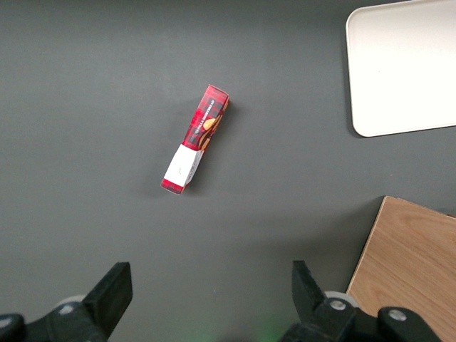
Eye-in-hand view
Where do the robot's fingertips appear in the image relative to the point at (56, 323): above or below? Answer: above
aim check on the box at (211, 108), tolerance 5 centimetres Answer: nope
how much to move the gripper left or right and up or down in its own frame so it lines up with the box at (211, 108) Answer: 2 centimetres to the left, 11 centimetres up
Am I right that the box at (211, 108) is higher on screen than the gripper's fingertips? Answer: yep
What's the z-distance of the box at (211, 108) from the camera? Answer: 50 centimetres
